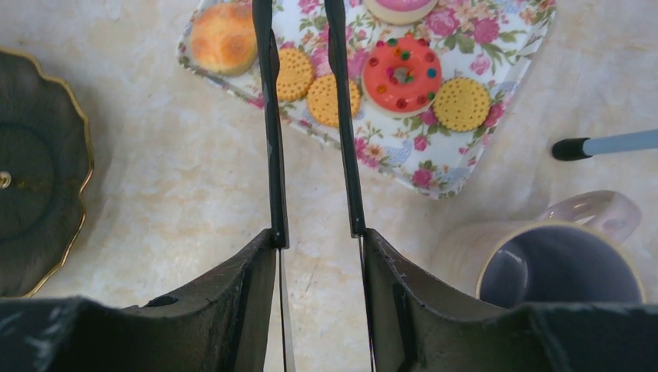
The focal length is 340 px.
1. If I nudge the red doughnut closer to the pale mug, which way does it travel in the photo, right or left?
right
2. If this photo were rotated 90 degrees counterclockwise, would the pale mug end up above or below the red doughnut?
above
